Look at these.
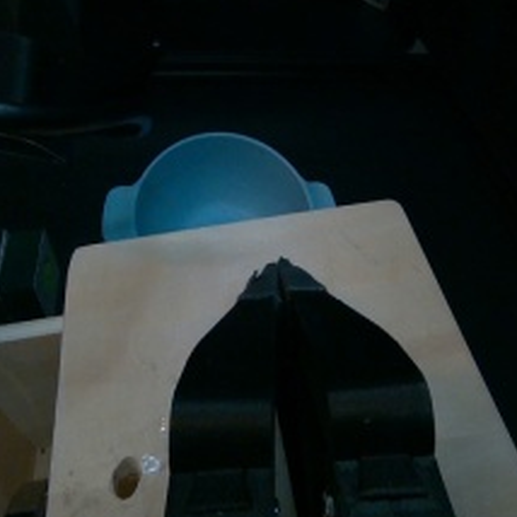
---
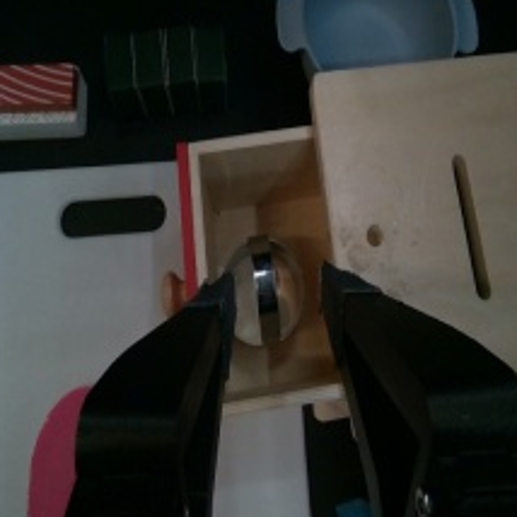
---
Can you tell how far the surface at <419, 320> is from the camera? Approx. 9.6 centimeters.
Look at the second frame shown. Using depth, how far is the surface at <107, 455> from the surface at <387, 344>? Approx. 6.2 centimeters.
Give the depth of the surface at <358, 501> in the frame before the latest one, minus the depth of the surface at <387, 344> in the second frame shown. -2.0 centimeters.
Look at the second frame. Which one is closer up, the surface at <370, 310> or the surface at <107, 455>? The surface at <107, 455>.
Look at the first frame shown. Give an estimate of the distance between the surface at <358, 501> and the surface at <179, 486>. Approx. 3.2 centimeters.
